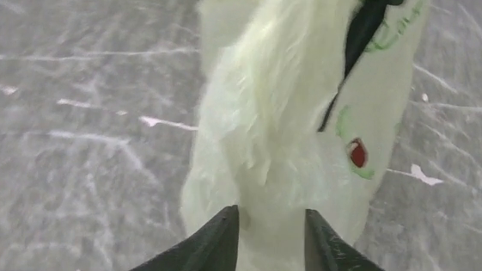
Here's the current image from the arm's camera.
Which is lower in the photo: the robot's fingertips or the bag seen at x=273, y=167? The robot's fingertips.
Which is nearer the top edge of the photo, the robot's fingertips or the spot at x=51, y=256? The robot's fingertips.
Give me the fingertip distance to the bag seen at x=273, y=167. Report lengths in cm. ~2.1 centimeters.
